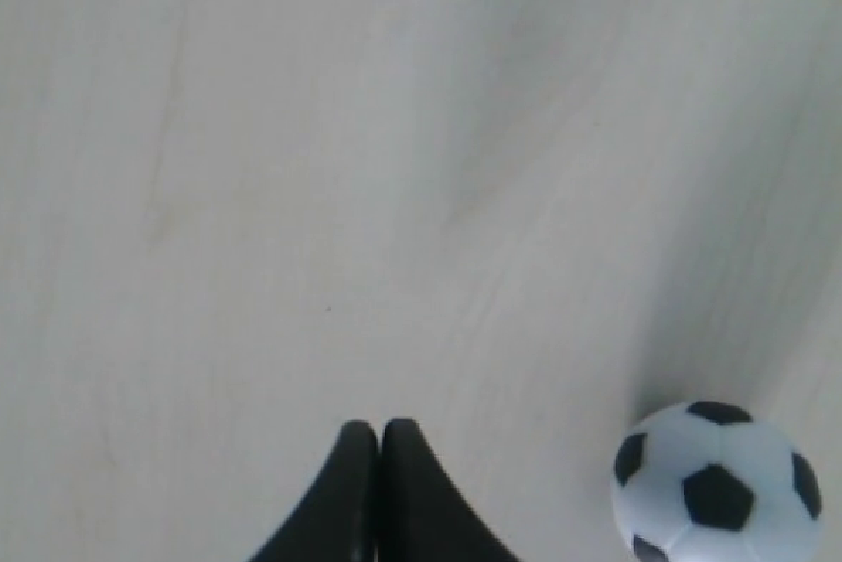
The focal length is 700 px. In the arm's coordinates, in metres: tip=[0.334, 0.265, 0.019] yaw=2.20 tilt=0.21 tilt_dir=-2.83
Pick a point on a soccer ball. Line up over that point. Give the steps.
Soccer ball: pixel (715, 500)
Where the gripper would land: (374, 419)
Offset right in the picture ≈ 0.055 m
Offset up in the picture ≈ -0.003 m
Picture right, in the arm's axes = (cos(yaw), sin(yaw)) = (cos(2.20), sin(2.20)) = (-0.589, 0.808)
Picture up, in the arm's axes = (-sin(yaw), cos(yaw)) = (-0.808, -0.589)
Move = offset right × picture right + offset up × picture up = 0.055 × (-0.589, 0.808) + (-0.003) × (-0.808, -0.589) = (-0.030, 0.046) m
New position = tip + move = (0.334, 0.265) + (-0.030, 0.046) = (0.304, 0.311) m
Length of the move = √((-0.030)² + 0.046²) = 0.055 m
Lined up already (within 0.02 m)? 0.055 ≥ 0.02, so no
